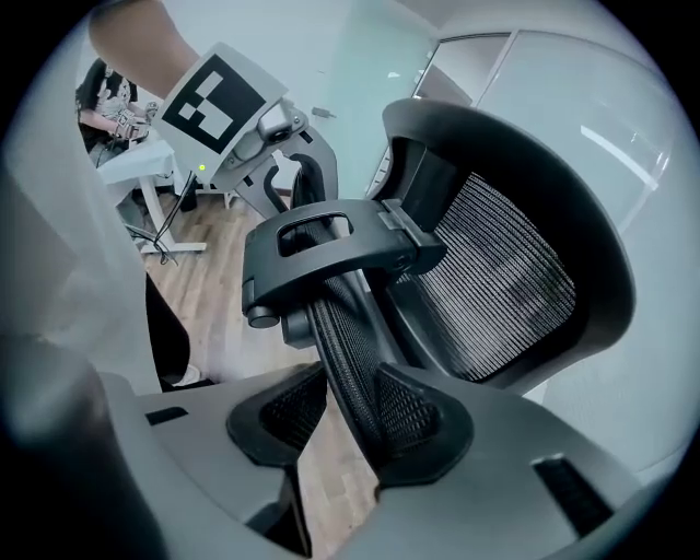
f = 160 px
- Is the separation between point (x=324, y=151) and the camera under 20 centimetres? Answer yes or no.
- yes
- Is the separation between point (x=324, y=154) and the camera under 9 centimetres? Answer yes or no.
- no
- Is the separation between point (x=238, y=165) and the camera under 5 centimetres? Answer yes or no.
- no
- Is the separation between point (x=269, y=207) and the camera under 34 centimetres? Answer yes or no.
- yes
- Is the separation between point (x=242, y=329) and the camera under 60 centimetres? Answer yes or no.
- no
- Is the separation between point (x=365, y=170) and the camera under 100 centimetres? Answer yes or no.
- no
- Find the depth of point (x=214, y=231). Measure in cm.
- 106.8 centimetres
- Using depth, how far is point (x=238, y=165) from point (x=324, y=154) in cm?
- 7.9 centimetres
